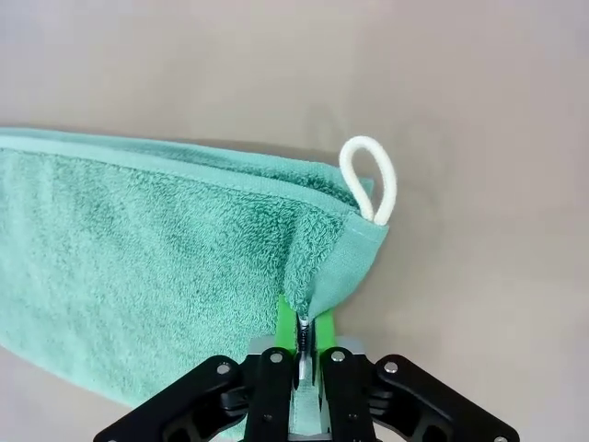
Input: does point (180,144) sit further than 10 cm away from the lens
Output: yes
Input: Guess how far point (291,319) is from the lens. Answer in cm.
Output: 12.5
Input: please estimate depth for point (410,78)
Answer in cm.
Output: 13.0
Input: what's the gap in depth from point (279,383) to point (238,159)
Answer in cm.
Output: 4.3
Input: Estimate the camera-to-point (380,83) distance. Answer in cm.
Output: 13.2
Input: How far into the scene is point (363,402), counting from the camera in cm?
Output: 8.3
